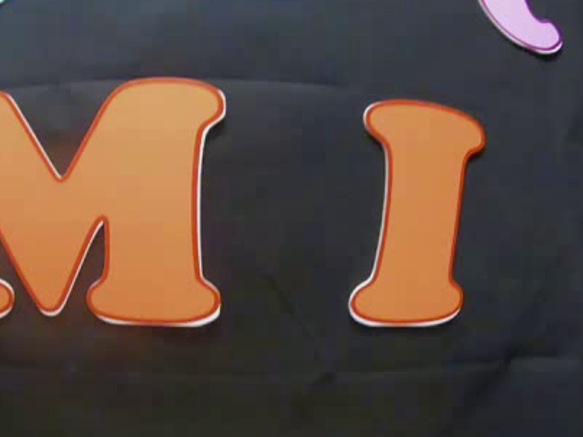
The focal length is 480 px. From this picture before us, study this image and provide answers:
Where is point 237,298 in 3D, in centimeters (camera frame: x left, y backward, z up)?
(6.4, -54.2, -10.9)

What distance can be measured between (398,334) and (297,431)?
21.0cm

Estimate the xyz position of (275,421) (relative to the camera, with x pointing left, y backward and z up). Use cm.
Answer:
(0.9, -57.7, -31.2)

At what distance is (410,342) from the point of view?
0.601 m

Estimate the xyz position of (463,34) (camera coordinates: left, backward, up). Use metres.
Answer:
(-0.269, -0.596, 0.309)

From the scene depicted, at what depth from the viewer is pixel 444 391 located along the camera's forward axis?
631 millimetres

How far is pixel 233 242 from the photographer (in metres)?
0.537

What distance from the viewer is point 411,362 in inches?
23.89

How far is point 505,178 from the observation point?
1.998 feet

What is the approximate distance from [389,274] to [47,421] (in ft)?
1.714

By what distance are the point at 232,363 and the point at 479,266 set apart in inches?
14.69

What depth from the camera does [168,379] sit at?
536mm

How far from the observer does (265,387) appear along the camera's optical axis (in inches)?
22.23

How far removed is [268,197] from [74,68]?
298mm

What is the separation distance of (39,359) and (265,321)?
0.988ft

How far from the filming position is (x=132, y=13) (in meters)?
0.518

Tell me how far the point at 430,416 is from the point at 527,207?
0.377 m

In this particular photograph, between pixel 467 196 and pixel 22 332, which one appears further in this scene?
pixel 467 196

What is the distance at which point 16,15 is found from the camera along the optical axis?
491mm
